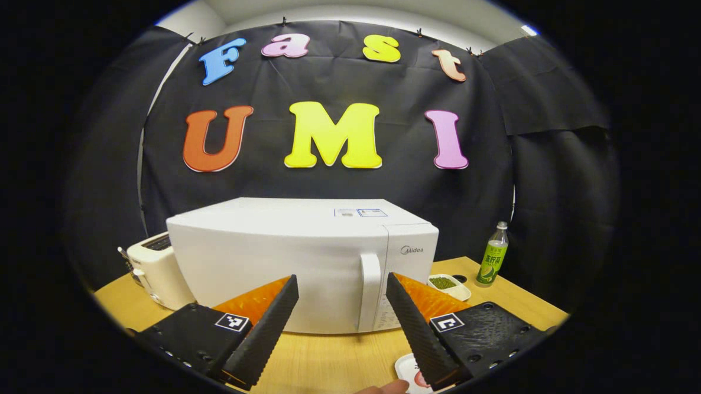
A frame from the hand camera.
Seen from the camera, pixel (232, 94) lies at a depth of 0.574 m.
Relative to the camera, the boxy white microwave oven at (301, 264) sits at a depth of 0.225 m.
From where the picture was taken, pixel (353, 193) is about 0.685 m away.
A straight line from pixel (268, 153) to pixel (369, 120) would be 0.417 m long.
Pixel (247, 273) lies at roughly 0.217 m from the camera.
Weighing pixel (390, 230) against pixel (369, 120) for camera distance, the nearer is pixel (390, 230).
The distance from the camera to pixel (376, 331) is 0.271 m.
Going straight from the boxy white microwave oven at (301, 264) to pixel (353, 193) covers 0.481 m.
